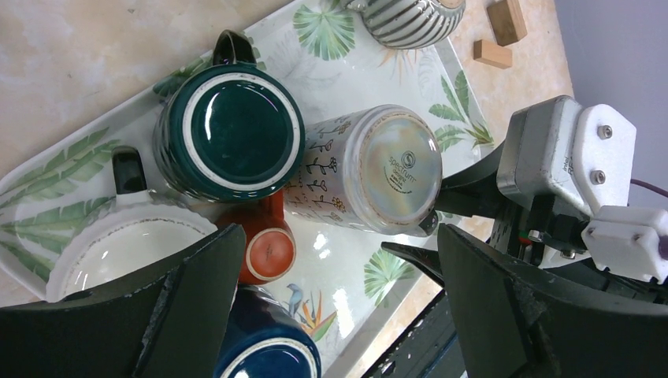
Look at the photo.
Input: If a left-to-right scan line sweeps across the photo, does it pass the gripper before or after the green mug?
1: before
2: after
Output: 2
Input: Would an arrow drawn from the gripper pointing toward the green mug aim to the right or left?
1: left
2: right
Output: 1
